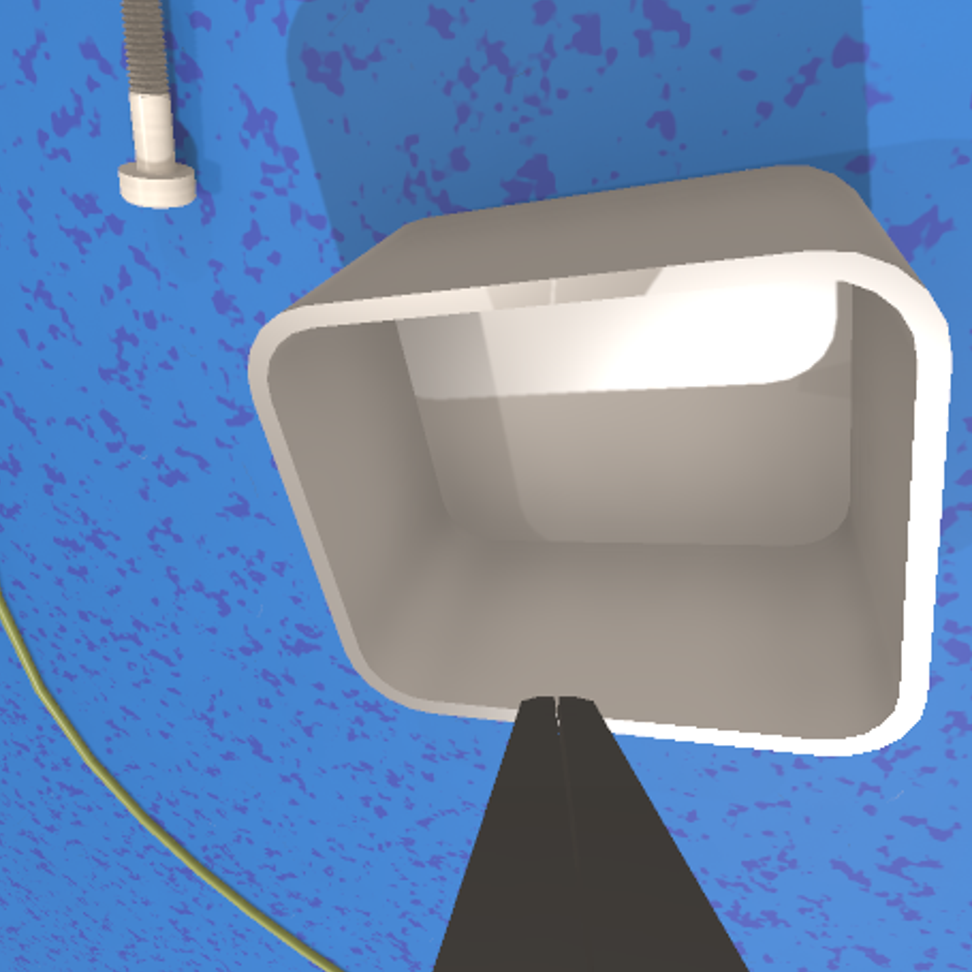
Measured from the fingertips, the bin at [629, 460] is 10.5 cm away.
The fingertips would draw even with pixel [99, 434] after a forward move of 15.3 cm.
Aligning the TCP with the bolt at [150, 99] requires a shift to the left.
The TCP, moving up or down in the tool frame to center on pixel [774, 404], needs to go 0.3 cm up.
